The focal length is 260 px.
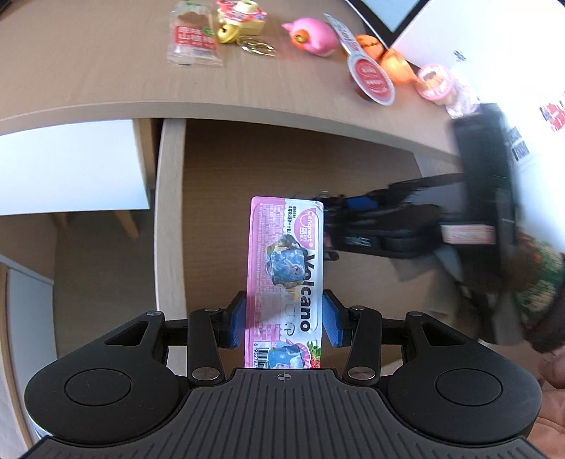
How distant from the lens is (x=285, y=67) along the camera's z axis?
8.29 inches

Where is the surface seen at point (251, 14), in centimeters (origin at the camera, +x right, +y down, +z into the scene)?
(-3.3, -22.6, 20.1)

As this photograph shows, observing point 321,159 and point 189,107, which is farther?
point 321,159

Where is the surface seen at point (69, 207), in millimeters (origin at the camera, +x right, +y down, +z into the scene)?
(-280, -35, 259)

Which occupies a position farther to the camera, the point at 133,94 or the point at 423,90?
the point at 423,90

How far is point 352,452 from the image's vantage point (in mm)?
36

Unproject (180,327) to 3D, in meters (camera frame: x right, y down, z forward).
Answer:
(-0.038, 0.034, 0.088)

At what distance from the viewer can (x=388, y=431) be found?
1.59 inches

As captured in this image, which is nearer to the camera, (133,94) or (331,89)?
(133,94)

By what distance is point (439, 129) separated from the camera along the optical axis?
0.289 metres

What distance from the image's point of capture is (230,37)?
0.192 meters

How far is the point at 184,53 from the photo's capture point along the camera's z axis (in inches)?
6.80

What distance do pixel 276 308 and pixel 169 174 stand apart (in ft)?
0.410

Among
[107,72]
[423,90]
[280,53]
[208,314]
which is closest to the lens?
[208,314]

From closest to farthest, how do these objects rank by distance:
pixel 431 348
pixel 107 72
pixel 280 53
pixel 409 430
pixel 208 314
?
pixel 409 430 < pixel 431 348 < pixel 208 314 < pixel 107 72 < pixel 280 53

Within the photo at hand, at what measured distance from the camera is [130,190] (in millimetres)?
252

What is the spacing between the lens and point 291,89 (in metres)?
0.202

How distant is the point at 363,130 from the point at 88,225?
37.40 inches

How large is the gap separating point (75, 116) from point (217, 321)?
0.184 metres

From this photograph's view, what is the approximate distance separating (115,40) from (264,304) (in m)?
0.265

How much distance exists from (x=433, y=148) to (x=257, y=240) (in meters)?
0.251

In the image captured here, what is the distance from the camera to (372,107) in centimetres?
23.7

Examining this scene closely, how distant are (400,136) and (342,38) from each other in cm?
12.3
